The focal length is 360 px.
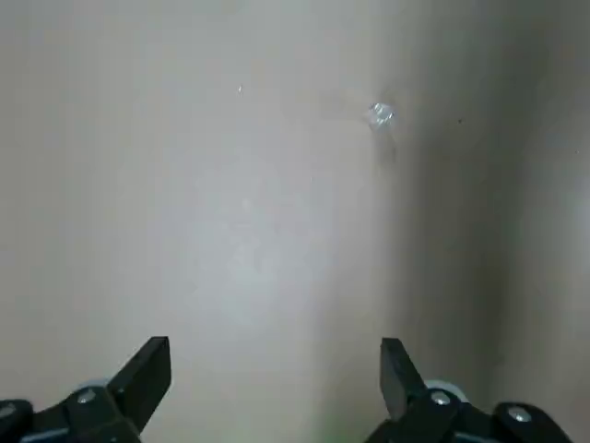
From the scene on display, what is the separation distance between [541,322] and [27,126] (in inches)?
36.22

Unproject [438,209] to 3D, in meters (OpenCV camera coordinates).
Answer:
(0.226, -0.027, 0.570)

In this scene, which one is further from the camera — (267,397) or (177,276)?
(267,397)

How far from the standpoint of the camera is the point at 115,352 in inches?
26.36

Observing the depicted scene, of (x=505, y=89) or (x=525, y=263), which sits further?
(x=525, y=263)

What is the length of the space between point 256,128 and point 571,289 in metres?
0.57

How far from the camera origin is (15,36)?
56.0 cm

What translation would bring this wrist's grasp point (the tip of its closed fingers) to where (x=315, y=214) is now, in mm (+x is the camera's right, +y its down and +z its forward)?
(39, -70, 430)

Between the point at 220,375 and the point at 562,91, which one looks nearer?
the point at 562,91

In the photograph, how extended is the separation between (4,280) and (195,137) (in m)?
0.46

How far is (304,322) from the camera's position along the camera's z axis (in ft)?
2.06

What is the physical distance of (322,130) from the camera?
55.5 cm

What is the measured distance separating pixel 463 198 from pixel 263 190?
318 mm

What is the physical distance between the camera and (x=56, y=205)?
61.5 centimetres

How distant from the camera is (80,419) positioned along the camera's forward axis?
8.8 centimetres

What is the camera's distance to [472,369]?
0.62m

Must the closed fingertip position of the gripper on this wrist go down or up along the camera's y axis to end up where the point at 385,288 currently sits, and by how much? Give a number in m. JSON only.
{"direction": "down", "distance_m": 0.054}

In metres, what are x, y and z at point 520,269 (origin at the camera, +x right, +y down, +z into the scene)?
(0.365, 0.071, 0.579)

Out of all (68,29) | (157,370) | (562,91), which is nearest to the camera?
(157,370)

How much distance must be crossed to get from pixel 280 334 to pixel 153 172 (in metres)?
0.35

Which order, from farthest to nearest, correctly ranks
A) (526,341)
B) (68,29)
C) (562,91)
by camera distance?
(526,341)
(68,29)
(562,91)

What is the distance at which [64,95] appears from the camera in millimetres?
574

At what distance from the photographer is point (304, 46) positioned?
529 millimetres

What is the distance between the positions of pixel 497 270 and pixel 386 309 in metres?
0.19

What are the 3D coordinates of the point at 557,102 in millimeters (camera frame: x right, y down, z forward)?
(382, -181, 519)

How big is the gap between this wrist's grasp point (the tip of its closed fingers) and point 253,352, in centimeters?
52.9

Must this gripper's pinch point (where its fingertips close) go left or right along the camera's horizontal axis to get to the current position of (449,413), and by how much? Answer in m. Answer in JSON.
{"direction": "right", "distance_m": 0.047}
